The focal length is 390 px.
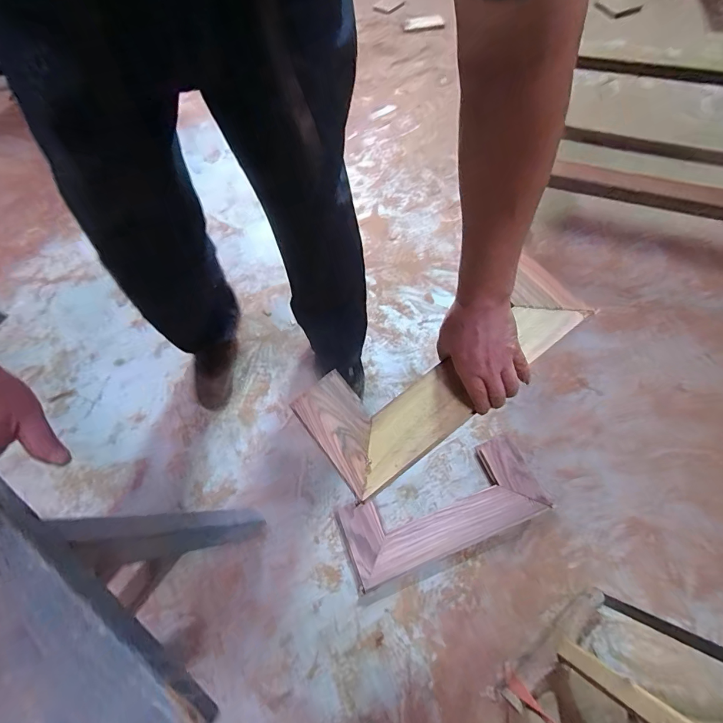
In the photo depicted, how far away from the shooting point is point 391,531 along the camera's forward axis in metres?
0.775

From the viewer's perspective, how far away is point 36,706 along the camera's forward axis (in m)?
0.268

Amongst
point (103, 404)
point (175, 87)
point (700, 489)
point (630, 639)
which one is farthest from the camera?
point (103, 404)

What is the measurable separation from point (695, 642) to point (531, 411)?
454mm

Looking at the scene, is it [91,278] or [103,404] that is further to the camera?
[91,278]

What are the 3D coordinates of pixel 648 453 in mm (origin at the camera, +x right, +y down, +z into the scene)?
(624, 200, 843)

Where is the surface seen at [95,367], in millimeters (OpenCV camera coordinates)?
(-686, 16, 1001)

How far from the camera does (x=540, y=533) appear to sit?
29.88 inches

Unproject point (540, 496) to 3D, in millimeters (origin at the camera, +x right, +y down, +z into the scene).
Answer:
(359, 270, 776)

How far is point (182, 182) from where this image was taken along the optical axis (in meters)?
0.564

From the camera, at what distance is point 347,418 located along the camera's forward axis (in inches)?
19.90

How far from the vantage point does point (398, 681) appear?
0.668 meters

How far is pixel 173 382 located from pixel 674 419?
1163mm

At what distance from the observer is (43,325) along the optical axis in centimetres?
106.1

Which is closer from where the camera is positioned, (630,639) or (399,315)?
(630,639)

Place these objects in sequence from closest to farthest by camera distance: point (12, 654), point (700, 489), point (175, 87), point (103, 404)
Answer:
point (12, 654)
point (175, 87)
point (700, 489)
point (103, 404)

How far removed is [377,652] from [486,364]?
1.888ft

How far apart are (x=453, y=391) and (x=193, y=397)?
673 mm

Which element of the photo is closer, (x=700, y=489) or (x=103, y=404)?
(x=700, y=489)

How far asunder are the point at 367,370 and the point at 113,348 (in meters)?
0.675

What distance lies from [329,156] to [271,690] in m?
0.846

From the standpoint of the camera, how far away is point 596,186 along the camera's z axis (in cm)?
105.1

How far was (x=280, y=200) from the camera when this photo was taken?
588mm
